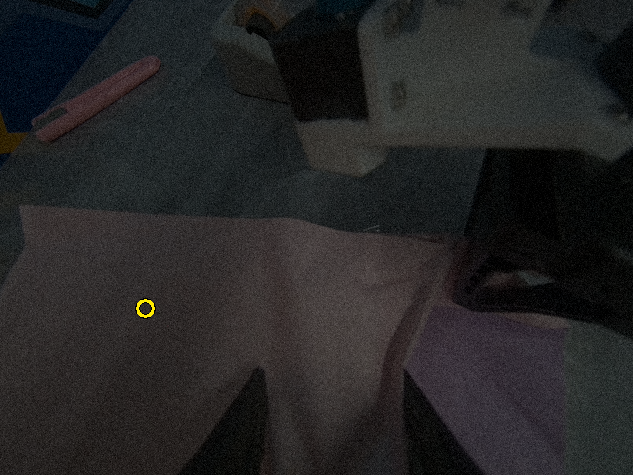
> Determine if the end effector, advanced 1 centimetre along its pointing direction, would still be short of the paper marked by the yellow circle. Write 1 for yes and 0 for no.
1
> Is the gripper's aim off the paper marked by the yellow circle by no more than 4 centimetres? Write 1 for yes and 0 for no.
0
